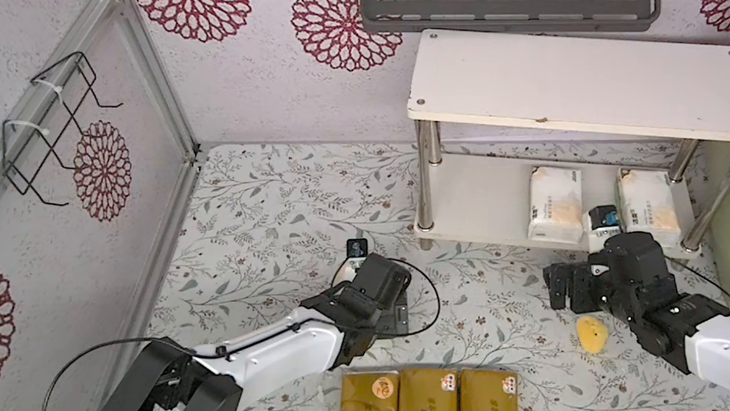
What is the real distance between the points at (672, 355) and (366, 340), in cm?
34.9
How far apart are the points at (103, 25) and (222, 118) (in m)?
0.332
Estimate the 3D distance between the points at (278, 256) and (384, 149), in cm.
32.8
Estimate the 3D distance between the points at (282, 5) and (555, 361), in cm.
77.8
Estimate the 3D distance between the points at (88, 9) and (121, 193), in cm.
31.5
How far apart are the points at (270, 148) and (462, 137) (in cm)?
42.0
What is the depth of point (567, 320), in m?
0.977
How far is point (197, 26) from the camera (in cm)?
105.8
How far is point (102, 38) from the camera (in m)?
0.920
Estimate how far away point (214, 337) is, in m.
0.959
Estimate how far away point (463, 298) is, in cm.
100.8
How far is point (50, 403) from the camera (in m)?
0.473
